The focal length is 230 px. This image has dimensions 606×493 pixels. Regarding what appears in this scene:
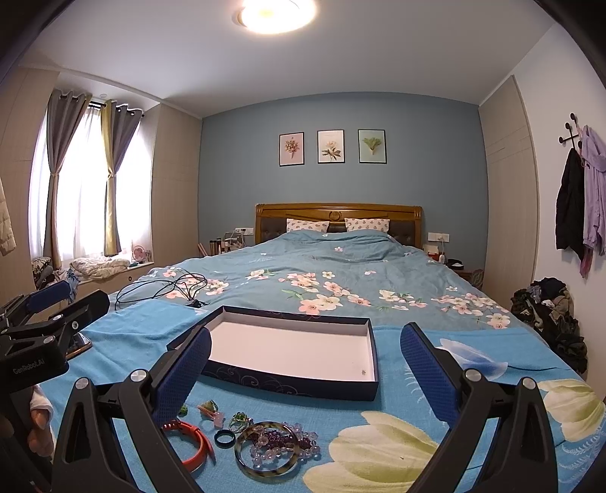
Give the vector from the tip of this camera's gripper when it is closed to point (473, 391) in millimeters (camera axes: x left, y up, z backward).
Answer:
(-50, -3, 81)

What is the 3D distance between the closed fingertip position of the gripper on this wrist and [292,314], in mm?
317

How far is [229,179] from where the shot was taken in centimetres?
270.7

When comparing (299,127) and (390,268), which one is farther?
(299,127)

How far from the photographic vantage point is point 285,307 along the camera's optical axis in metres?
0.668

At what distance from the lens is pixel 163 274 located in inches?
42.70

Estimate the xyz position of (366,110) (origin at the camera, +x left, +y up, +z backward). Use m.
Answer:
(-0.699, 1.702, -2.130)

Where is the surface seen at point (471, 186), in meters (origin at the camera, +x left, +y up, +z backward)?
(-1.844, 0.835, -1.977)

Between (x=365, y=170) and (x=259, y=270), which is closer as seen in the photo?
(x=259, y=270)

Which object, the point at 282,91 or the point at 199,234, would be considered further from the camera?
the point at 199,234

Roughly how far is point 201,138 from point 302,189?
1707mm

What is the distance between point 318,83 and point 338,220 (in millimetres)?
1570

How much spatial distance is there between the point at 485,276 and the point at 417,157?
153.3 cm

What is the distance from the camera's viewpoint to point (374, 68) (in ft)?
5.207

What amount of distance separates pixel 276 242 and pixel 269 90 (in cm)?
180.6

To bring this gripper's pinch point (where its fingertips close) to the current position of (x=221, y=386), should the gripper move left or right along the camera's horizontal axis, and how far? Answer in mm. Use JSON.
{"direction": "left", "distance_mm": 111}

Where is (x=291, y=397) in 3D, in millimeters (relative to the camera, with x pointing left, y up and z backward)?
(16, -166, -252)

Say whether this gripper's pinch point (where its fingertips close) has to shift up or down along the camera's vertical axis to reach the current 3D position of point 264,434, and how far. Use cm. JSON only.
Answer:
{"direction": "down", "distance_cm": 13.2}

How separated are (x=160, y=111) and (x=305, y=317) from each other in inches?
115.12

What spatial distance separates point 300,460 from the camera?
0.523ft

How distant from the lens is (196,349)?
86 mm

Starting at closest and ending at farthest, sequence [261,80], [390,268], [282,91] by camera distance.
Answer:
1. [390,268]
2. [261,80]
3. [282,91]

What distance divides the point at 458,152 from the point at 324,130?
1.545 meters

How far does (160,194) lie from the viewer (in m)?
2.223

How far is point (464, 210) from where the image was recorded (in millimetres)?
2056

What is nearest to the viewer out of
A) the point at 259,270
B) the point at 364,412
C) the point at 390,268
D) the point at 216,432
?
the point at 216,432

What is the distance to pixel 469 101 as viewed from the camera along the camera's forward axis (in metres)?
1.693
